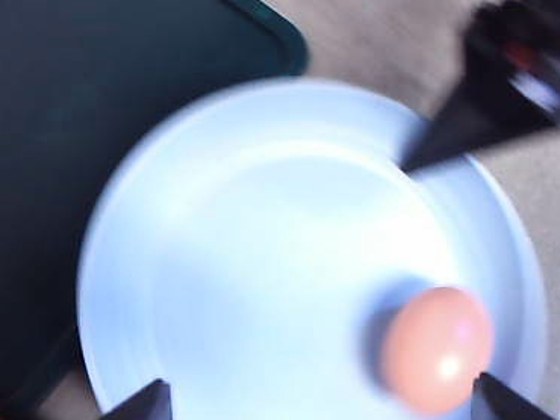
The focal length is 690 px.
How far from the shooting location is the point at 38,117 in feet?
1.192

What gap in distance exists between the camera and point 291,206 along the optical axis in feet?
1.097

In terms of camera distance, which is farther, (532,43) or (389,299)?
(389,299)

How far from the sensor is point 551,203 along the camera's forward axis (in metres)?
0.401

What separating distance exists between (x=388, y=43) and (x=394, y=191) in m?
0.122

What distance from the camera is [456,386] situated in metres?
0.278

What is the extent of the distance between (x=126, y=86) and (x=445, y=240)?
188mm

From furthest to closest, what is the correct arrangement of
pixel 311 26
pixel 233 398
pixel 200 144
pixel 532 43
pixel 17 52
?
pixel 311 26 → pixel 17 52 → pixel 200 144 → pixel 233 398 → pixel 532 43

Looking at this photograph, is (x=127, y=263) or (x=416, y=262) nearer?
(x=127, y=263)

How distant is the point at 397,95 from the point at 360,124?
84 mm

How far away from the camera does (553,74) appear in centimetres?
27.2

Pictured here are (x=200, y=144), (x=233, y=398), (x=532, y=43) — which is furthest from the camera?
(x=200, y=144)

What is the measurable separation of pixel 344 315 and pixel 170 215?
0.308ft

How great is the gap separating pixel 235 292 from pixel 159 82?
0.132m

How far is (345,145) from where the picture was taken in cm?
34.2

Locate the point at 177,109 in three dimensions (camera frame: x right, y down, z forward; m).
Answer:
(-0.055, -0.054, 0.378)

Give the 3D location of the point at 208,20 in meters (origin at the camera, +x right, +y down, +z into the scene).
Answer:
(-0.041, -0.108, 0.400)

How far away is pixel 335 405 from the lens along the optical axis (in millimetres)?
308

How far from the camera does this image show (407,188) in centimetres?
34.5

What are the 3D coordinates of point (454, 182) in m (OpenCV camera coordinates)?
(0.087, -0.014, 0.335)

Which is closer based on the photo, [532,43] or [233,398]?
[532,43]

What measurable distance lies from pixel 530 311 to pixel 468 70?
0.115 metres

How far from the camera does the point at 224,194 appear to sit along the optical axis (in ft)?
1.094
